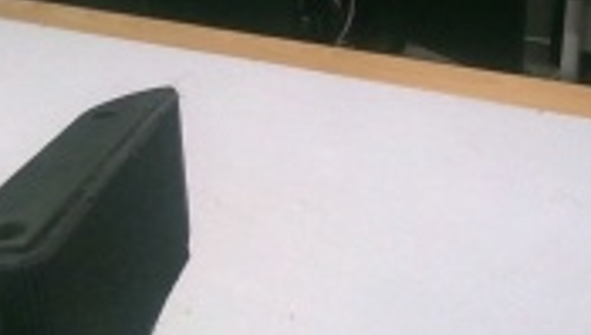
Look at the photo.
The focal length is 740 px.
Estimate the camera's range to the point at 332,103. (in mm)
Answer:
roughly 454 mm
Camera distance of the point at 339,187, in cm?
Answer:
roughly 36.0 cm
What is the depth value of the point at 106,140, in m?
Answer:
roughly 0.086 m
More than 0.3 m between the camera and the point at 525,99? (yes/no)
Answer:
yes
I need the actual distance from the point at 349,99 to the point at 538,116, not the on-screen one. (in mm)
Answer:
roughly 116 mm
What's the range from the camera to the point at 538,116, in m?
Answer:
roughly 0.417 m
